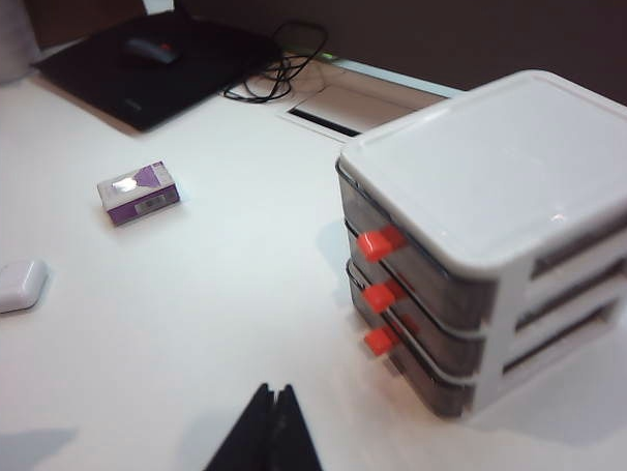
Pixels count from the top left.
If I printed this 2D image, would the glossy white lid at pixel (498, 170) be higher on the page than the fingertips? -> yes
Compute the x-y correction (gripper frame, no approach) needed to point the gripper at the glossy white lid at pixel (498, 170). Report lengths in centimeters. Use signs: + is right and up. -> [10.8, -3.7]
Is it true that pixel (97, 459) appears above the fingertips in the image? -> no
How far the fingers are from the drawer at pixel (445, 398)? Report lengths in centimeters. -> 24.2
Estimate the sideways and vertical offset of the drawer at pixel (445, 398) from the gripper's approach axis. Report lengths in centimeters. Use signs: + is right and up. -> [8.6, -17.6]
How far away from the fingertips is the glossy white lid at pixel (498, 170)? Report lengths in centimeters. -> 22.2
